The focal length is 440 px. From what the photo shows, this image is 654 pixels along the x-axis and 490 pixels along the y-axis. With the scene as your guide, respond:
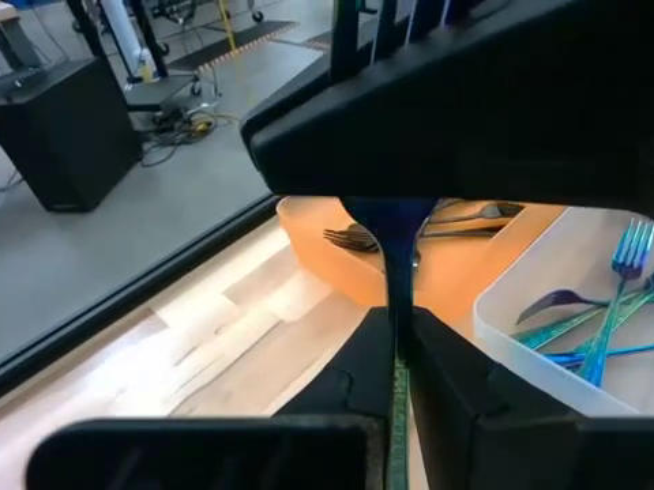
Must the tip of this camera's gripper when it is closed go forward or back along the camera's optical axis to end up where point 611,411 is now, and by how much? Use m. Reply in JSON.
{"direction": "forward", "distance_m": 0.122}

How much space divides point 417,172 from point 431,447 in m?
0.050

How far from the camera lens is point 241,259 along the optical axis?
0.467m

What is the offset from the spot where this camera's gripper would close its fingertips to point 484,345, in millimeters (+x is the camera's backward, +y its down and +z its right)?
(-181, 47, 88)

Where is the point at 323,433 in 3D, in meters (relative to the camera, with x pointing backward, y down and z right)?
(-0.035, 0.015, 0.000)

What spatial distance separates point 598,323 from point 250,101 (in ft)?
10.280

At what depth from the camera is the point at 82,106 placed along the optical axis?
7.456 ft

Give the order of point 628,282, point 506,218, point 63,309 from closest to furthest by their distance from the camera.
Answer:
point 628,282
point 506,218
point 63,309

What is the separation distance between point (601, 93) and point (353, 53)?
0.145 feet

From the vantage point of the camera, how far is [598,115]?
0.241 ft

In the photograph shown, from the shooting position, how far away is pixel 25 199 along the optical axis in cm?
252.0

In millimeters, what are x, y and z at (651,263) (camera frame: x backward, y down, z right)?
(-361, 16, 283)

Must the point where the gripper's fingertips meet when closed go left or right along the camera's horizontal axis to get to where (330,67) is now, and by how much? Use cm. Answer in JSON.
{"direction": "left", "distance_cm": 1.8}

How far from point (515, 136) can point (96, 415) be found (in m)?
0.396

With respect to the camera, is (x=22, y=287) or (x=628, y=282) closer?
(x=628, y=282)

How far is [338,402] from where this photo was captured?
62mm

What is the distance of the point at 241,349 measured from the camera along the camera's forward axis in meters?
0.376

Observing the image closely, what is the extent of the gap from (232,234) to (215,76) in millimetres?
3467

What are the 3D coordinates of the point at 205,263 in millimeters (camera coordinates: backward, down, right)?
(-471, 19, -126)

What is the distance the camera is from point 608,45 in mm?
67

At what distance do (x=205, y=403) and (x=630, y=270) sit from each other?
0.356 m

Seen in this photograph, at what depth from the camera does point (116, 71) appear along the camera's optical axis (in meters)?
3.332

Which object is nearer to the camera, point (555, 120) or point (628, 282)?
point (555, 120)

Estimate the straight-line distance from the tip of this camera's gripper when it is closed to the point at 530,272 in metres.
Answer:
0.260

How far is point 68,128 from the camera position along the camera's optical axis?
217.3 centimetres

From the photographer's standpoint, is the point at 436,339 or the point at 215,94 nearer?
the point at 436,339

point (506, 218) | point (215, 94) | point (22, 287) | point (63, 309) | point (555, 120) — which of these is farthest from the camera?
point (215, 94)
